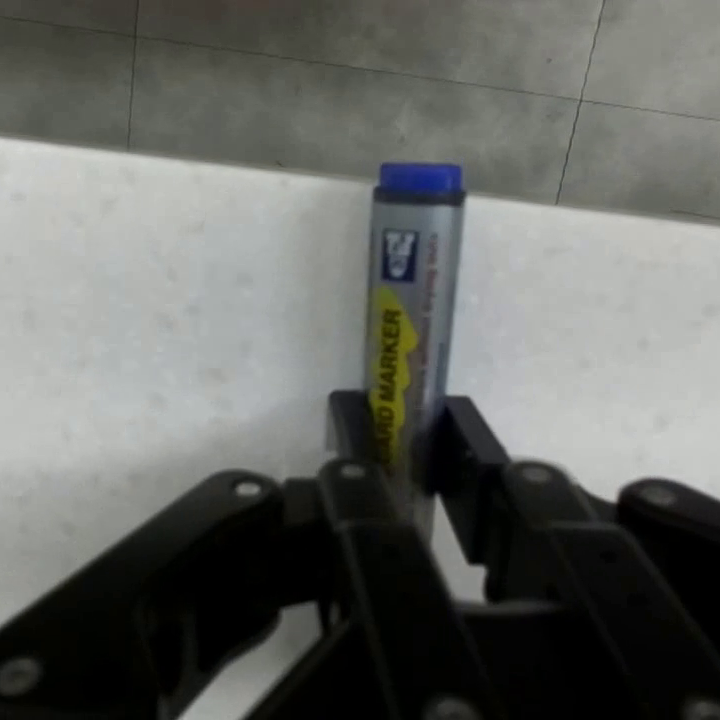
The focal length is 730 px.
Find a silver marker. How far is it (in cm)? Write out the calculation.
Position in the image: (418, 301)
Opposite edges: (367, 344), (449, 351)
Span in pixels = sqrt((449 - 367)**2 + (351 - 344)**2) = 82 px
True span ~ 1.7 cm
Depth = focal length * true span / span in pixels = 730 * 1.7 / 82 = 15.1 cm
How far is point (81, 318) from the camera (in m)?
0.17
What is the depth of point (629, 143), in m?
1.03
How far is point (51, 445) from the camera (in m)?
0.17
